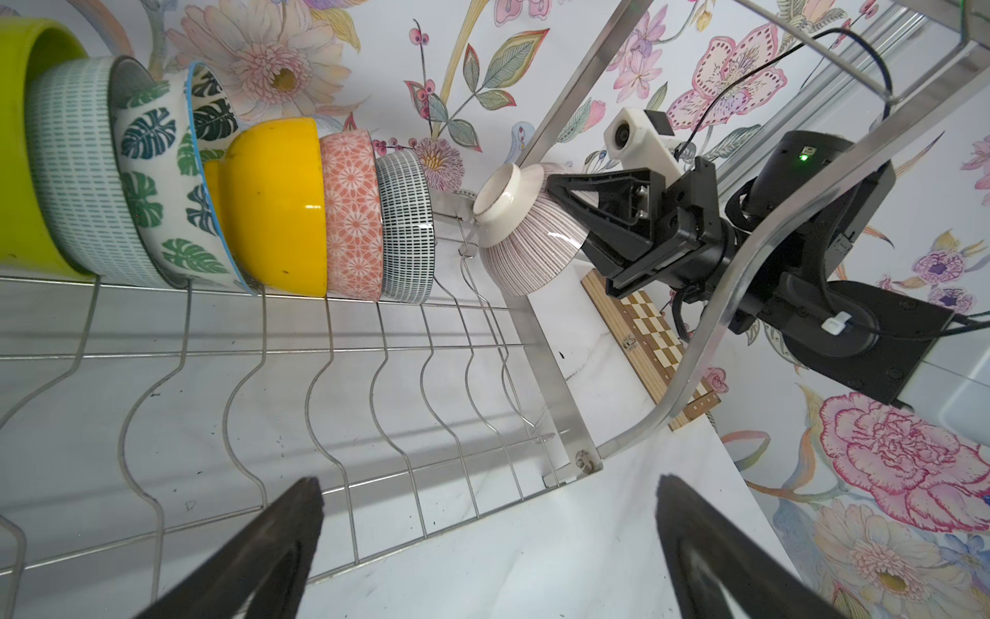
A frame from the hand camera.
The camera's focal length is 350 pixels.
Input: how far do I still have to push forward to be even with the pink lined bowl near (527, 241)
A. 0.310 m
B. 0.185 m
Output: B.
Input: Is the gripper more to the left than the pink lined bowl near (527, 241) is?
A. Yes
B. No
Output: A.
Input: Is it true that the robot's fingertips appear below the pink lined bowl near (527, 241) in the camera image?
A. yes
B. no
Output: A.
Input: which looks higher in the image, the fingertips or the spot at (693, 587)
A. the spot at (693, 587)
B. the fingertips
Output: B.
